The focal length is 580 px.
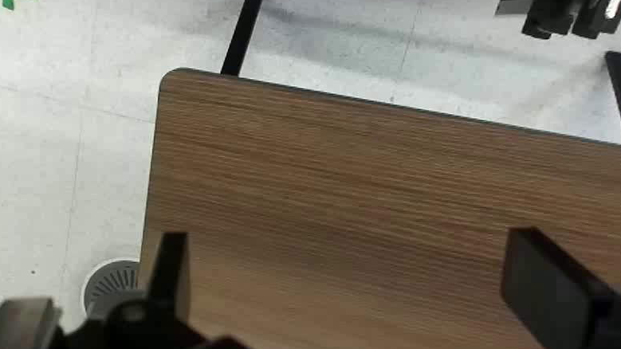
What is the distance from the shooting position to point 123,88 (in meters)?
1.229

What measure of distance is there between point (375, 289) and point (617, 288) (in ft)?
0.632

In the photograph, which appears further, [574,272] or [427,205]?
[427,205]

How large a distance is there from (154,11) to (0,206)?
0.604 metres

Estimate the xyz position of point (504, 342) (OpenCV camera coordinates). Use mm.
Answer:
(165, 145, 519)

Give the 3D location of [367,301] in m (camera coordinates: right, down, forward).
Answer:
(0.049, 0.112, 0.517)

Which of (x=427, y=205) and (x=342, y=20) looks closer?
(x=427, y=205)

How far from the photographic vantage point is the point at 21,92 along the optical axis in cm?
124.4

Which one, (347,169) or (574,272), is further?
(347,169)

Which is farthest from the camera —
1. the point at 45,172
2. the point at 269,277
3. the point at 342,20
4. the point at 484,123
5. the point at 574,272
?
the point at 45,172

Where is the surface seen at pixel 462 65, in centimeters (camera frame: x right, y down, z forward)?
(29.2, -21.1, 117.8)

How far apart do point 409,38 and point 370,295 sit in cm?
76.2

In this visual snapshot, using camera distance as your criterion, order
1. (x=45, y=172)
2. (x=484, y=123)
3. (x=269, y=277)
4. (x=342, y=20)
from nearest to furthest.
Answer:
(x=484, y=123), (x=269, y=277), (x=342, y=20), (x=45, y=172)

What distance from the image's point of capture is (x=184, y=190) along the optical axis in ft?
1.638

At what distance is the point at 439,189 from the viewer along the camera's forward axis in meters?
0.488

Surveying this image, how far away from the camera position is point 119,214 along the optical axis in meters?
1.316

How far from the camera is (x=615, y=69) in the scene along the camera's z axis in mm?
1149

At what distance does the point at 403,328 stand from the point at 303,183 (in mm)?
158

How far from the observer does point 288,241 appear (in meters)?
0.507

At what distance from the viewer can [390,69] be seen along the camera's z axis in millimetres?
1187

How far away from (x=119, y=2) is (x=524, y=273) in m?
1.179

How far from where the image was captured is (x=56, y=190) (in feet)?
4.290

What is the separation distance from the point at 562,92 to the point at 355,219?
2.755ft
